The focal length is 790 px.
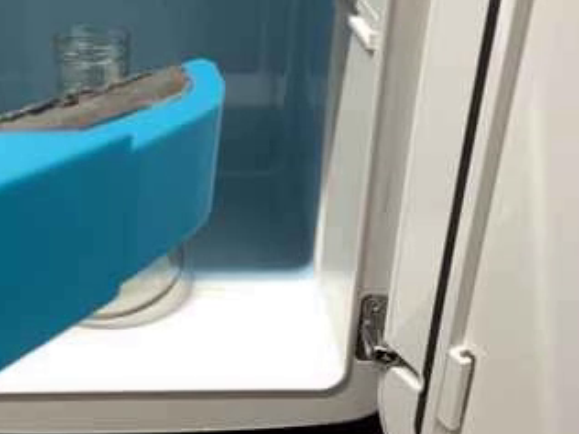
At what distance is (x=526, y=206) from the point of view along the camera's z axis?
26.7cm

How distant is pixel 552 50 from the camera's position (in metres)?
0.24

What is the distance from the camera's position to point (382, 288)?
0.35 m

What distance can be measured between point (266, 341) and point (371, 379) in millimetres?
55

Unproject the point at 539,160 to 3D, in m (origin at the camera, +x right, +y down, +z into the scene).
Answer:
(0.078, -0.018, 0.258)

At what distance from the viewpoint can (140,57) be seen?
49.8cm

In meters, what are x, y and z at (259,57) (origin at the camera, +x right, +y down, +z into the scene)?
(-0.019, -0.103, 0.508)

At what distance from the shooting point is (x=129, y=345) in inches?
15.39

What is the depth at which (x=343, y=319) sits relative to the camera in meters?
0.37

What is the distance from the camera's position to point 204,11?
1.599 feet

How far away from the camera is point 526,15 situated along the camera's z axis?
0.25 meters

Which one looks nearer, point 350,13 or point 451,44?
point 451,44

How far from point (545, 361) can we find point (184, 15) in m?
0.31

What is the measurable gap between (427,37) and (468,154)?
1.72 inches

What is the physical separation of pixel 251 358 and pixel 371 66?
0.16 m

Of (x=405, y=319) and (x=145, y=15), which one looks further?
(x=145, y=15)

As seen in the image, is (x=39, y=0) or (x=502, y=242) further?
(x=39, y=0)

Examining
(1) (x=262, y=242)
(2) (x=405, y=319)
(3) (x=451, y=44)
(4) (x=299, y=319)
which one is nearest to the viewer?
(3) (x=451, y=44)

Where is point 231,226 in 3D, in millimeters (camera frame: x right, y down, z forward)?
(-36, 6, 492)

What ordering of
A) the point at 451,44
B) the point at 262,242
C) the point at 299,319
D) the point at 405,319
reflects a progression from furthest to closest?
the point at 262,242 > the point at 299,319 > the point at 405,319 > the point at 451,44

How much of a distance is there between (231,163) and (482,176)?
29.0 cm

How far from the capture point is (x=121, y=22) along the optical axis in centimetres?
48.4

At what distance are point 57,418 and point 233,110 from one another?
238mm
